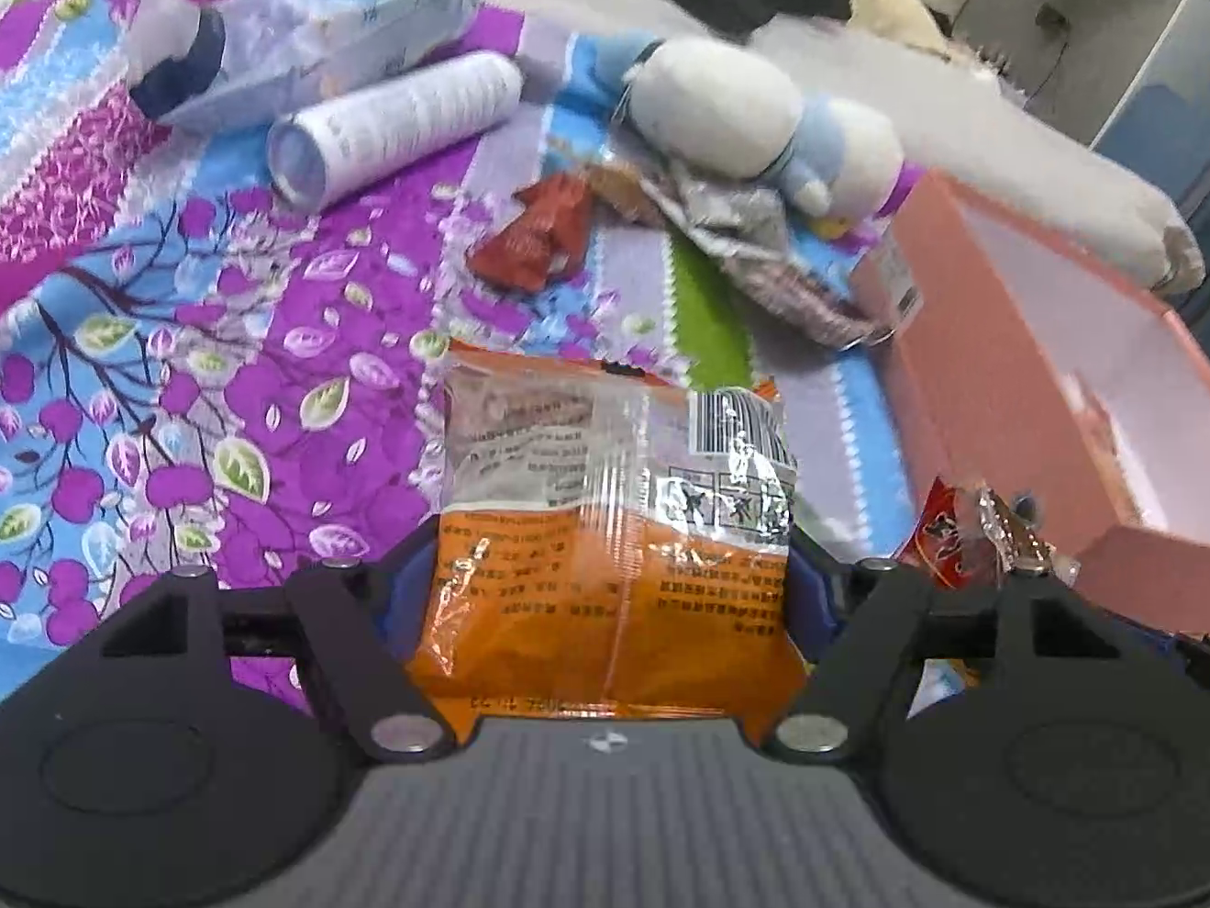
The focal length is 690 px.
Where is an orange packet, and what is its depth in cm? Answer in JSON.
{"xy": [614, 555], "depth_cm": 11.6}
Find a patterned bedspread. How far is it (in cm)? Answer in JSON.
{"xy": [155, 344], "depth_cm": 24.8}
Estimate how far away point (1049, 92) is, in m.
1.810
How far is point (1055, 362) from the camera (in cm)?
54.4
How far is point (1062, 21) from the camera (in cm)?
170.7
